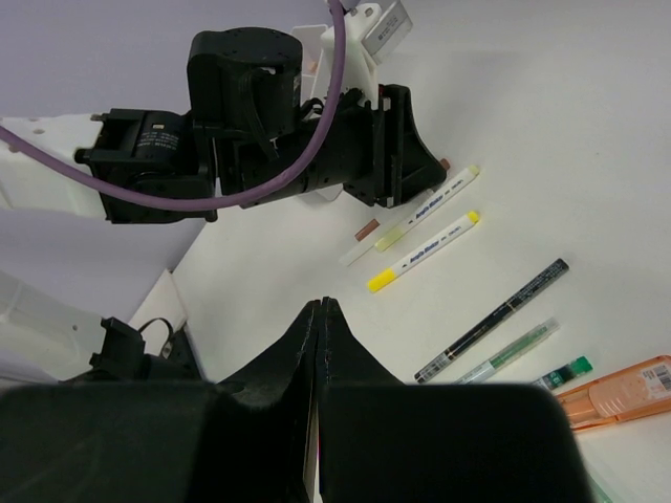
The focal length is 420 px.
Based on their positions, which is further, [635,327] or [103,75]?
[103,75]

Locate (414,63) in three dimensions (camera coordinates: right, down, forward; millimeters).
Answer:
(99, -245, 529)

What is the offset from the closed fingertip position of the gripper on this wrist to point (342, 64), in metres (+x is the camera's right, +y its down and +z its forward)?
(0.008, -0.140, 0.114)

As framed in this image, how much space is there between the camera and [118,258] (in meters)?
0.746

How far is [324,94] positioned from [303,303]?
229 mm

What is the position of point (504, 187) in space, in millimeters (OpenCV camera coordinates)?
(144, -58, 354)

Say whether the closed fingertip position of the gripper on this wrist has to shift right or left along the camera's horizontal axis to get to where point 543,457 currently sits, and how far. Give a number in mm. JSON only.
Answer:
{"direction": "right", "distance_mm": 20}

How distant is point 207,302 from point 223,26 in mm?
437

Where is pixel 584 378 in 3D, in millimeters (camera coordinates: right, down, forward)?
(152, 77, 253)

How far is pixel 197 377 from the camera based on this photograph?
0.537 meters

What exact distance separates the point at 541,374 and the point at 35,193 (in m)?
0.364

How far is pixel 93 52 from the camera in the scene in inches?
23.27

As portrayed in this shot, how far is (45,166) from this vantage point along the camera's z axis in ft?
0.877

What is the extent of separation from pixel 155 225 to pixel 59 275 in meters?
0.180

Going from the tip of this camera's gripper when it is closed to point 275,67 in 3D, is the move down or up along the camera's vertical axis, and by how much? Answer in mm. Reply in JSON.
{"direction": "up", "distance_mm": 128}

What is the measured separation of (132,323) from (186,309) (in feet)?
0.665

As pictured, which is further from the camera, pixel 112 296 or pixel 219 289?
pixel 112 296

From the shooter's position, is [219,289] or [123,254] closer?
[219,289]

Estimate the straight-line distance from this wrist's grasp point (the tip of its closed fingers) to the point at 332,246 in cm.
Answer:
33.0

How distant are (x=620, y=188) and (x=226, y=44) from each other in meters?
0.278

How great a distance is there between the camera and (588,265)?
280 millimetres

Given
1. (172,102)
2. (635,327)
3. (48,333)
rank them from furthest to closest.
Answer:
(172,102) > (48,333) > (635,327)

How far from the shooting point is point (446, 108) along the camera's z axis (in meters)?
0.450

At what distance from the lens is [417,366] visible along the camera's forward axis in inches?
13.25

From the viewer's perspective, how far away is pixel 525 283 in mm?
305

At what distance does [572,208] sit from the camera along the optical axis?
0.305 m

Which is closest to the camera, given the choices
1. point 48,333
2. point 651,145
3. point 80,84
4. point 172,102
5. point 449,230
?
point 651,145
